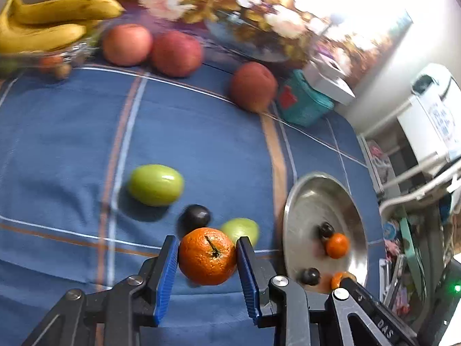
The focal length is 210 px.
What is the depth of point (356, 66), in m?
0.304
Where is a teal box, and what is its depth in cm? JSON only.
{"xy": [301, 104], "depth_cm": 31.4}
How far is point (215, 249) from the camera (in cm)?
11.7
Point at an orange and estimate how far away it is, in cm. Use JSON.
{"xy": [207, 260], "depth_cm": 11.3}
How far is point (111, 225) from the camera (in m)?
0.175
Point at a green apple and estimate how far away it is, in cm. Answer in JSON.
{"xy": [235, 228], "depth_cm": 19.3}
